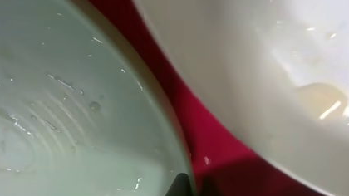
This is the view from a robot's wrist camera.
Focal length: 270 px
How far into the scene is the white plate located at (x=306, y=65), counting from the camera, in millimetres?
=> 69 mm
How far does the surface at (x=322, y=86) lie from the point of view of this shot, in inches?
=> 2.8 in
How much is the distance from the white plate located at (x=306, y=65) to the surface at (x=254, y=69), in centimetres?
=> 1.4 cm
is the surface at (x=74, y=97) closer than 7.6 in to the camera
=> yes
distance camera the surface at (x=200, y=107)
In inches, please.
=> 3.7 in
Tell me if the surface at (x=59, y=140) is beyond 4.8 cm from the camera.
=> yes
